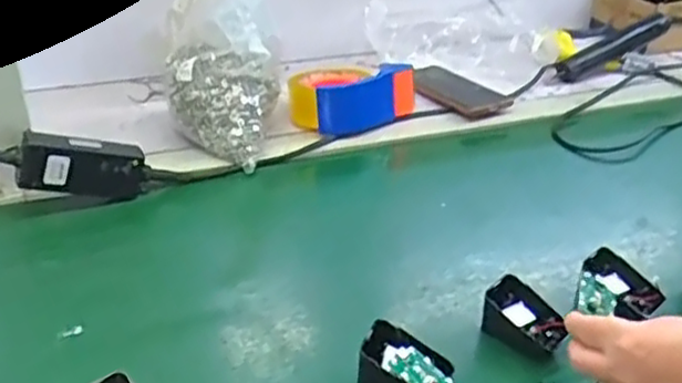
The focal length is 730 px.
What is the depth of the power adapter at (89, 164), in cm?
71.3
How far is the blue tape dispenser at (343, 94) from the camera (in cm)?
91.0
